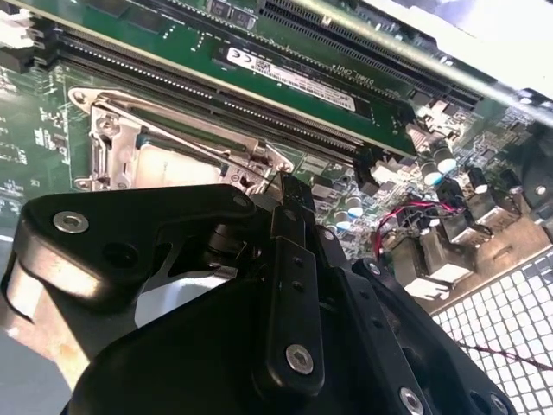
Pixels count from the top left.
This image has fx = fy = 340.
distance camera to the point at (99, 337) (inches): 2.5
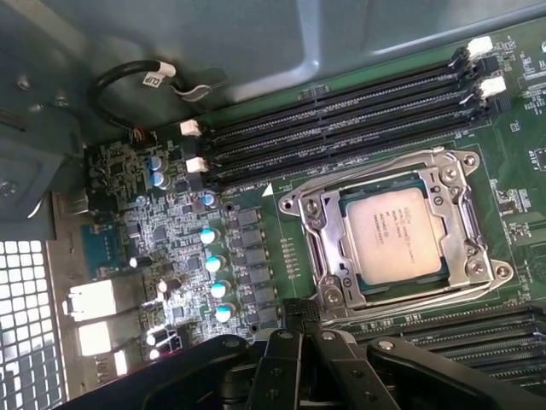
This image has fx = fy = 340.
distance camera to the point at (120, 218) (inches): 7.7
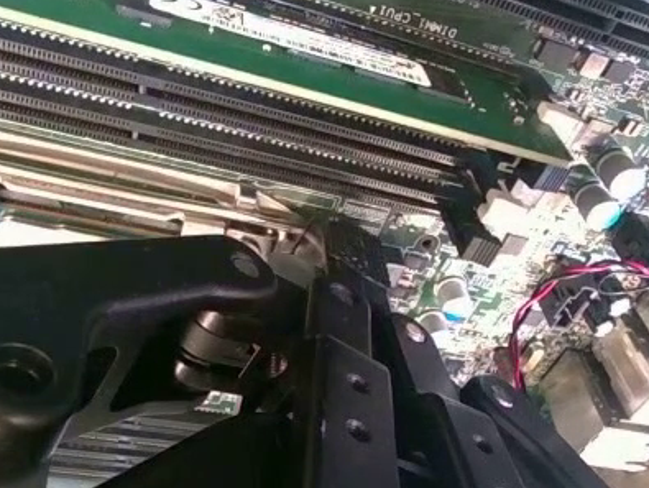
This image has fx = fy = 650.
distance camera to the point at (311, 354) (inches): 3.7
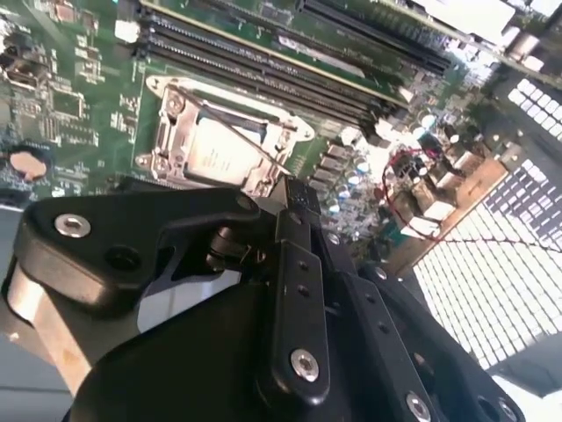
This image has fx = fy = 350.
distance camera to the point at (194, 148) (inches): 8.5
